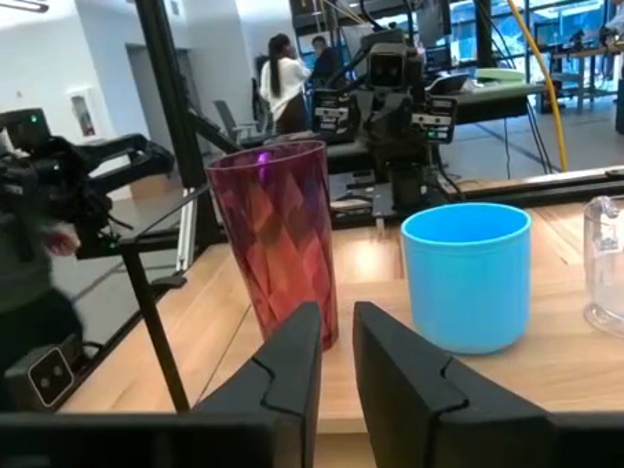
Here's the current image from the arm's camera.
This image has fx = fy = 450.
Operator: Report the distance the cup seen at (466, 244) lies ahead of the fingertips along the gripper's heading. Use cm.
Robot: 16.6
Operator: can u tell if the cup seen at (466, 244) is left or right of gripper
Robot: right
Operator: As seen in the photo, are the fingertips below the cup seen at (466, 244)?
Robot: yes
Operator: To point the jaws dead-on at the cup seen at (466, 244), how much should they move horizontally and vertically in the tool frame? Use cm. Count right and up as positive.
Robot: 9.1, -4.3
